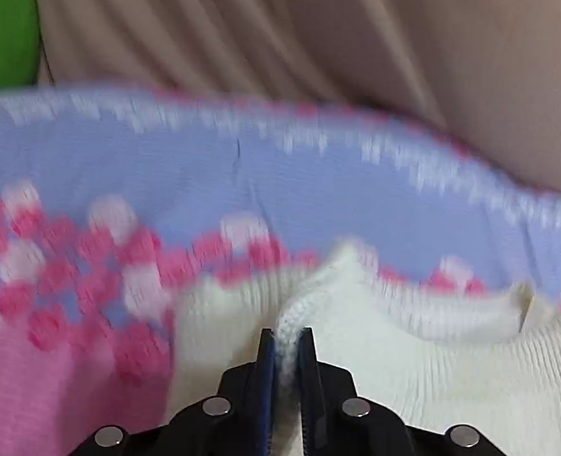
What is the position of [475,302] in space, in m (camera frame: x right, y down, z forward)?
(0.168, 0.062, 0.267)

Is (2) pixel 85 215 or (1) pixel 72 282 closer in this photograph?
(1) pixel 72 282

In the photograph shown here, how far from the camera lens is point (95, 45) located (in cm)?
39.5

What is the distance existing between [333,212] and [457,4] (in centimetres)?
28.0

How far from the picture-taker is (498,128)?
420 mm

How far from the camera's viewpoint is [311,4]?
1.155 ft

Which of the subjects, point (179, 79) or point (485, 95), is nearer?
point (485, 95)

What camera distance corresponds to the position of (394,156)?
1.206 ft

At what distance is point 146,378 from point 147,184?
0.157m

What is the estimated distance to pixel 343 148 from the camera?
0.351 meters

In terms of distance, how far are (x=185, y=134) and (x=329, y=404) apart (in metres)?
0.292

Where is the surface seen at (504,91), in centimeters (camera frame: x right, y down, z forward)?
(29.2, -18.4, 37.2)

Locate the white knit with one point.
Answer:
[488, 390]

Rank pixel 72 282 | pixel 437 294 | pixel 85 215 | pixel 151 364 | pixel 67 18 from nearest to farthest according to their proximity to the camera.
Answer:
pixel 151 364 → pixel 72 282 → pixel 85 215 → pixel 437 294 → pixel 67 18

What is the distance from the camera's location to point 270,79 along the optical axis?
460mm

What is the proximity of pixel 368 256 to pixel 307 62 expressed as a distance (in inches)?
11.54

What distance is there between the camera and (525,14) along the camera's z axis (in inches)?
11.11

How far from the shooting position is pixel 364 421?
68 mm
